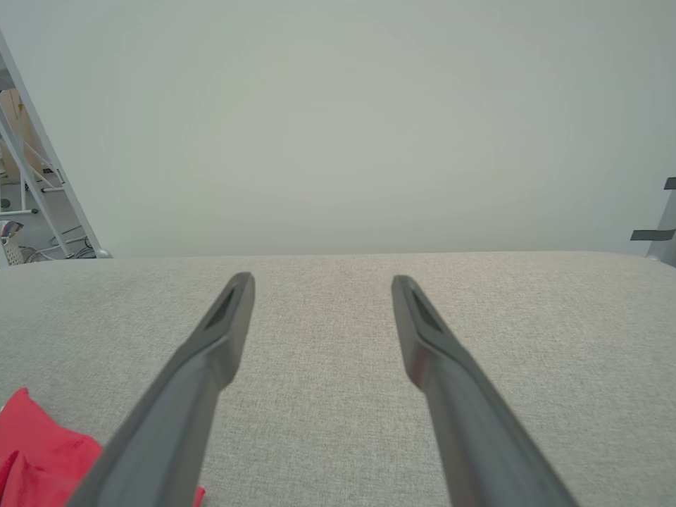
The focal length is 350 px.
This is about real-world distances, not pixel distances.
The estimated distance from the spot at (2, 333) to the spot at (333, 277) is 40.3 cm.
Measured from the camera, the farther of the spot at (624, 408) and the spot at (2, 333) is the spot at (2, 333).
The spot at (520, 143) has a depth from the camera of 57.3 cm.
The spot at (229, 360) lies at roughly 8.3 cm from the camera.
